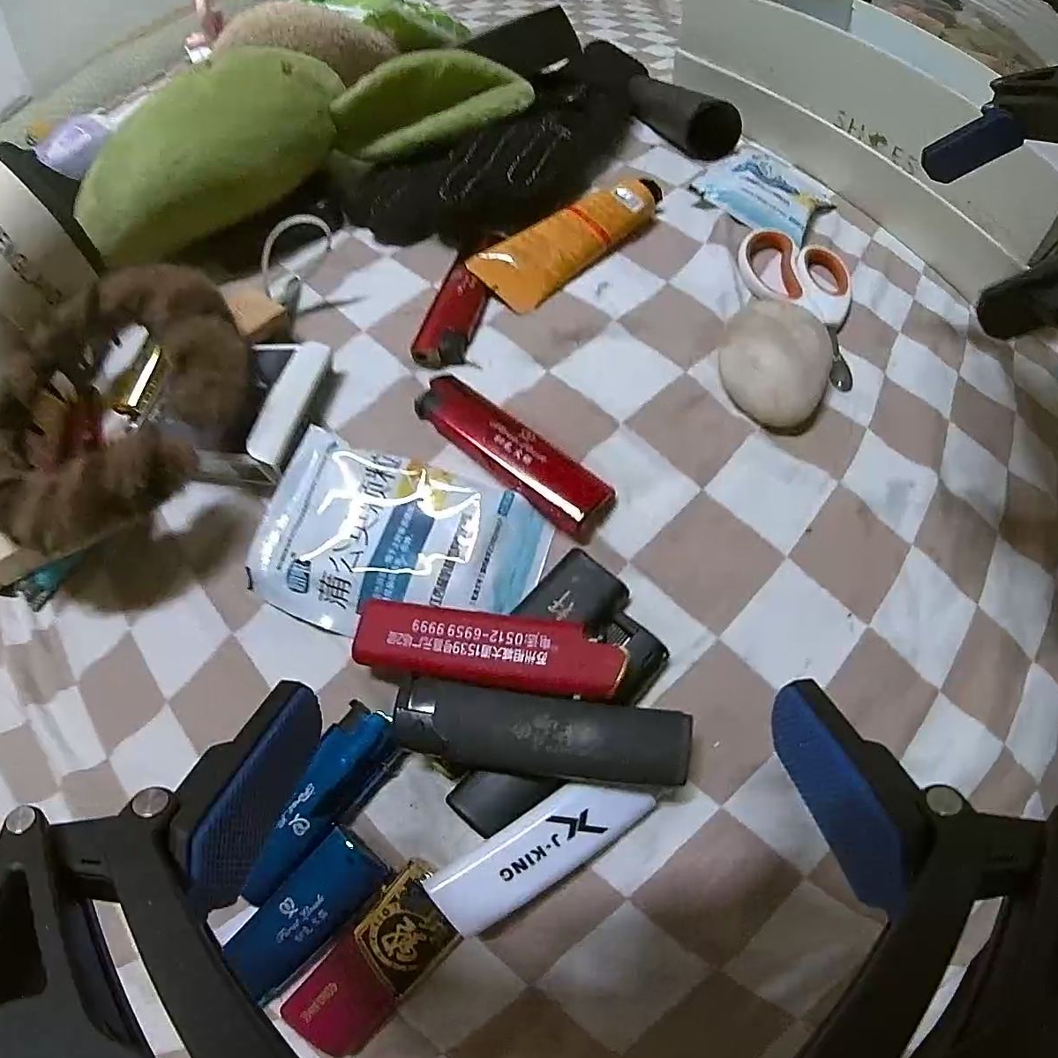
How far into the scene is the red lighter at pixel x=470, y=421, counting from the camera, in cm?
About 18.8 centimetres.
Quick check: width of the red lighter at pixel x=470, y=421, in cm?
Maybe 2.1 centimetres.
